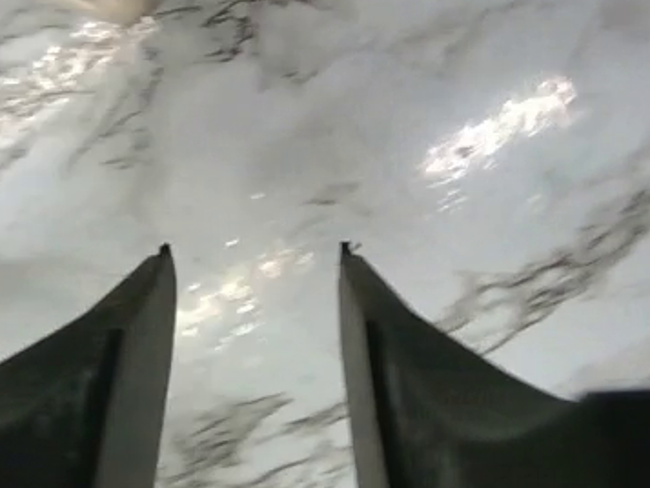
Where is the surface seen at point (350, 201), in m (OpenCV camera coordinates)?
(0.007, -0.012, 0.201)

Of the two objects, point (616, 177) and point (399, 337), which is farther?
point (616, 177)

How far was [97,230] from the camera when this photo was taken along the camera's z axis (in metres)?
0.202

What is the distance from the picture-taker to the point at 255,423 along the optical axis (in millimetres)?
228

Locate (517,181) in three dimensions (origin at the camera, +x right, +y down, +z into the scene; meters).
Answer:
(0.053, -0.018, 0.200)

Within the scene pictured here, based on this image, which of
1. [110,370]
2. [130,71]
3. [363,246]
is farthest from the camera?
[363,246]

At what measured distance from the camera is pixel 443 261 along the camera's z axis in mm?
209

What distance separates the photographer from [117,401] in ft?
0.324

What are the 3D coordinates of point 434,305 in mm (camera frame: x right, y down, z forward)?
(32, 17, 214)

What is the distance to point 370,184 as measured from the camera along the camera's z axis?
19.9 cm

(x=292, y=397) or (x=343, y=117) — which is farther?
(x=292, y=397)

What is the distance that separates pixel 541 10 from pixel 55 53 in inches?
5.04

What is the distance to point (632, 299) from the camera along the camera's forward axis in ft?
0.704

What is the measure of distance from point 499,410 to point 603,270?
5.88 inches

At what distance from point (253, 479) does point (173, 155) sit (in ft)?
0.359

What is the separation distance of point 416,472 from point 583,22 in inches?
5.96

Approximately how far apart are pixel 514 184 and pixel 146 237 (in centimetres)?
10.5

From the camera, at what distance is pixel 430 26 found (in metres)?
0.183

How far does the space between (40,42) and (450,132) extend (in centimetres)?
11.2

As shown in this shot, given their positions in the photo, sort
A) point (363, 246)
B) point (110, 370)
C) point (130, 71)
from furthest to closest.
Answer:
point (363, 246)
point (130, 71)
point (110, 370)

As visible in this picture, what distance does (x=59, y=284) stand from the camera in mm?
208

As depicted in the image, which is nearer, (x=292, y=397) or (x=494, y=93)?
(x=494, y=93)

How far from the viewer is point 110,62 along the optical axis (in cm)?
18.4
